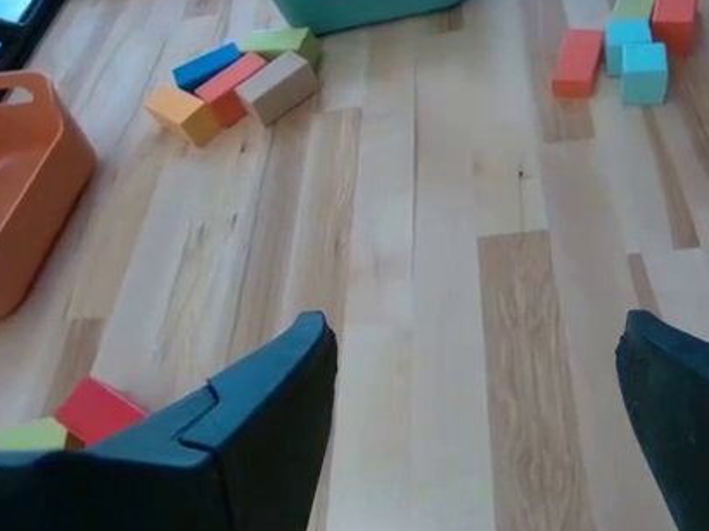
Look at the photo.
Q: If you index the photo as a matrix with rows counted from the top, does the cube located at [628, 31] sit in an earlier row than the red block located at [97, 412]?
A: yes
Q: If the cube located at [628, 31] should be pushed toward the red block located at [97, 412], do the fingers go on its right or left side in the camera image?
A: right
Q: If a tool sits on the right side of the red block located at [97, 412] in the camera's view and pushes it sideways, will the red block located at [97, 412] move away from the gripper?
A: yes
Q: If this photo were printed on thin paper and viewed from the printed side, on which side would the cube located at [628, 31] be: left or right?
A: right
